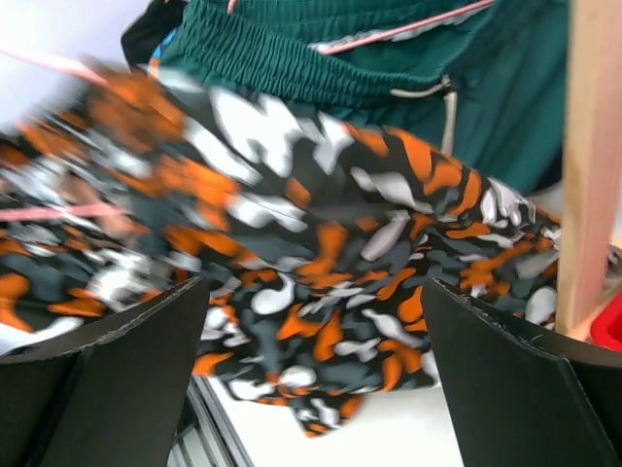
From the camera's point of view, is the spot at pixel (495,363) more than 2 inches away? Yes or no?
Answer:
Yes
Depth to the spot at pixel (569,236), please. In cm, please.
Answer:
~33.6 centimetres
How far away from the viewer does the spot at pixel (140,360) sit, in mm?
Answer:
~99 millimetres
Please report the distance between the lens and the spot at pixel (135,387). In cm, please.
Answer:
~9.6 centimetres
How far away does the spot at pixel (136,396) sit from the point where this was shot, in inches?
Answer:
~3.8 inches
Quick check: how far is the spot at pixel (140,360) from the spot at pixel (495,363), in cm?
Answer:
~8.9 centimetres
